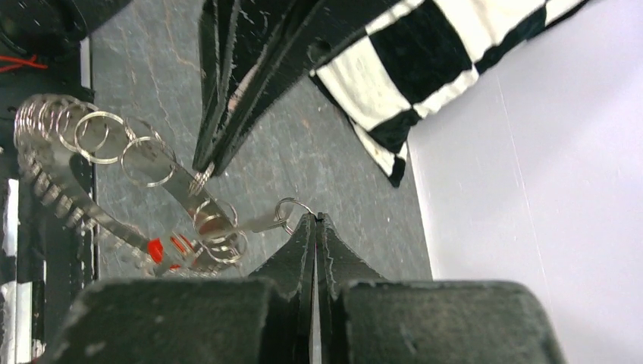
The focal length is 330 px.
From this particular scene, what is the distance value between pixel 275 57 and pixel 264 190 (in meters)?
0.40

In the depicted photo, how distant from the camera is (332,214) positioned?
0.61 meters

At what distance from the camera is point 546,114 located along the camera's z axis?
2.232 ft

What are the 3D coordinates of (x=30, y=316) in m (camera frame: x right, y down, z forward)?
(-0.266, 0.123, 0.299)

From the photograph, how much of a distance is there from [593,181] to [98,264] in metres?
0.82

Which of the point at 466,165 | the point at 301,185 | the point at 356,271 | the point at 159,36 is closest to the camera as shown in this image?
the point at 356,271

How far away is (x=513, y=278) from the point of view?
0.72 m

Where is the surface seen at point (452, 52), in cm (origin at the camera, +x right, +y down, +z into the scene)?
(23.3, -22.9, 57.3)

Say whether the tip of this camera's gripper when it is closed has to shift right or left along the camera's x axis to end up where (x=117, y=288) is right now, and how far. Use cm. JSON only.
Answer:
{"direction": "left", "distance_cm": 1.9}

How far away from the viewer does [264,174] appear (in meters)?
0.52

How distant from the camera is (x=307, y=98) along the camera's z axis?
62.8cm

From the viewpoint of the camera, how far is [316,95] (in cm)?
65.0

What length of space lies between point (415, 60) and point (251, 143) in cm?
32.6

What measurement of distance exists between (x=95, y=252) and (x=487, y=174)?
29.85 inches

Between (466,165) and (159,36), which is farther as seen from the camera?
(466,165)

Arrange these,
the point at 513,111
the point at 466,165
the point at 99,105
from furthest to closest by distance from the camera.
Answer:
the point at 466,165, the point at 513,111, the point at 99,105

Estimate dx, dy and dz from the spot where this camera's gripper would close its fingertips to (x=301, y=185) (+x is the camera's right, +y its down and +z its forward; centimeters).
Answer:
(-3.0, -1.3, 42.1)

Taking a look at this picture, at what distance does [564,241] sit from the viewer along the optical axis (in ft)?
2.15

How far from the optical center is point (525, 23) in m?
0.58

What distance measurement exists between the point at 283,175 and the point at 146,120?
21.8 cm

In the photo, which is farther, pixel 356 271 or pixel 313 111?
pixel 313 111

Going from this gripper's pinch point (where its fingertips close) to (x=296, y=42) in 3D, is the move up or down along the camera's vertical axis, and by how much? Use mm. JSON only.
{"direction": "up", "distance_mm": 69}

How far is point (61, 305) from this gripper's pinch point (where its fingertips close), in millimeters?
315

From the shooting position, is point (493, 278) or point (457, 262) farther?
point (457, 262)

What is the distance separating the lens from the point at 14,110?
1.035 ft

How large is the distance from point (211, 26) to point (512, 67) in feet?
2.52

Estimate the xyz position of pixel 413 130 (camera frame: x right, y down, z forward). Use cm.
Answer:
(25.5, -14.3, 89.3)
